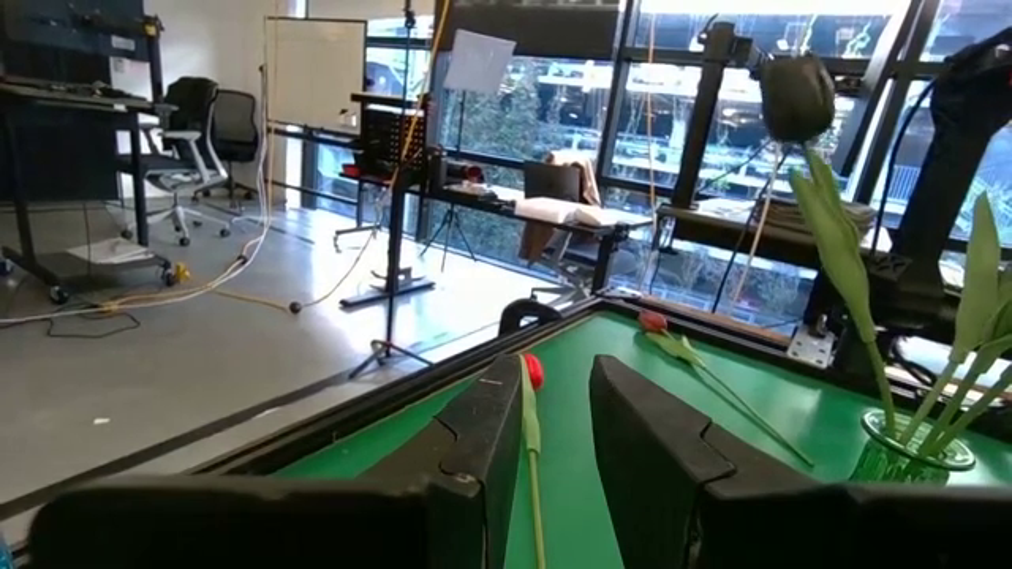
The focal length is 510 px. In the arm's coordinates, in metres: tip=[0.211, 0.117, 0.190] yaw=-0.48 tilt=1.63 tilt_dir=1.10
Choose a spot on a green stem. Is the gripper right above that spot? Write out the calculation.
Green stem: pixel (922, 416)
Going straight down, the gripper lands: below the image
Offset right in the image ≈ 0.224 m
Offset up in the image ≈ 0.145 m
Image right, in the arm's axes = (cos(yaw), sin(yaw)) = (cos(-0.48), sin(-0.48)) = (0.887, -0.462)
Image up, in the arm's axes = (-sin(yaw), cos(yaw)) = (0.462, 0.887)
Move = offset right × image right + offset up × image up = 0.224 × (0.887, -0.462) + 0.145 × (0.462, 0.887) = (0.266, 0.025) m
Goal = tip + move = (0.211, 0.117) + (0.266, 0.025) = (0.477, 0.142) m
Distance to move = √(0.266² + 0.025²) = 0.267 m
Lined up (within 0.02 m)? 0.267 ≥ 0.02, so no
